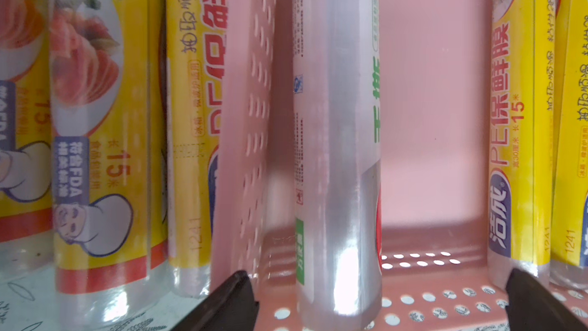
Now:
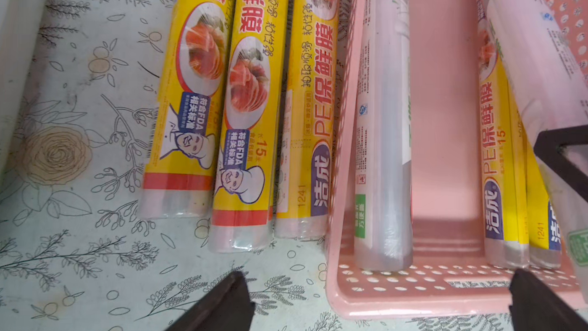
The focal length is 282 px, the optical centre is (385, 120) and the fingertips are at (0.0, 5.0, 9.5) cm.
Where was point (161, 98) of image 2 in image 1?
out of view
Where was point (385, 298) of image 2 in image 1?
out of view
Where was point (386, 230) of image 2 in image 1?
[335, 276]
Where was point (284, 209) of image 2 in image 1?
[172, 253]
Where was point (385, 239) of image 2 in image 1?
[333, 289]
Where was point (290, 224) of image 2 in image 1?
[182, 277]
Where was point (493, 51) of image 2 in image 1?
out of view
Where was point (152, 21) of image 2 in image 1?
out of view
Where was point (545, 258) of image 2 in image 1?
[573, 277]
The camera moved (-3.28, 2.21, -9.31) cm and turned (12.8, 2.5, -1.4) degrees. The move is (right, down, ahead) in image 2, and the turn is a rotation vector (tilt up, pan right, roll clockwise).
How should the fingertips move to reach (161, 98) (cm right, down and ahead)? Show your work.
In image 1: out of view, so can't triangulate
Estimated depth ~ 19.2 cm
Right of the camera = (x - centre x) * depth / focal length = (161 - 385) * 19.2 / 282 = -15.3 cm
Down from the camera = (y - centre y) * depth / focal length = (98 - 120) * 19.2 / 282 = -1.5 cm
From the fingertips = (right, down, depth) - fingertips = (-15.3, -1.5, 19.2) - (0.0, 5.0, 9.5) = (-15.3, -6.5, 9.7) cm
If I closed now, would that point be between the fingertips? no
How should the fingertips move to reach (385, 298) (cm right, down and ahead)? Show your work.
In image 1: out of view, so can't triangulate
Estimated depth ~ 17.0 cm
Right of the camera ~ 0.1 cm
Down from the camera ~ 10.0 cm
From the fingertips = (right, down, depth) - fingertips = (0.1, 10.0, 17.0) - (0.0, 5.0, 9.5) = (0.1, 5.0, 7.5) cm
If I closed now, would that point be between the fingertips? no
